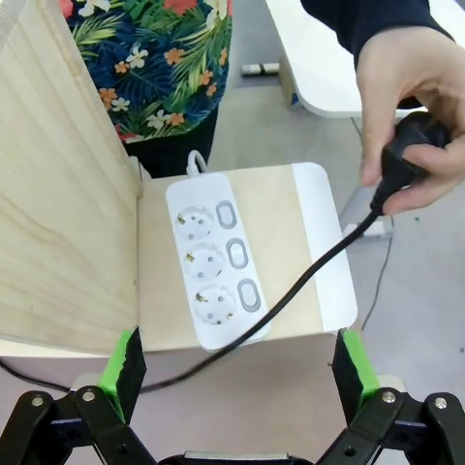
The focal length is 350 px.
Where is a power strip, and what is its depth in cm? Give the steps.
Position in the image: (217, 257)
Endpoints: (181, 269), (250, 250)
Size in pixels = sqrt((250 - 181)^2 + (269 - 250)^2) = 72 px
Physical size ≈ 6.8 cm
Distance = focal length * physical size / size in pixels = 350 * 6.8 / 72 = 33.1 cm
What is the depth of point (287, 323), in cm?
34.6
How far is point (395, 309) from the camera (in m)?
1.260
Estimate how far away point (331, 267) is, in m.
0.362
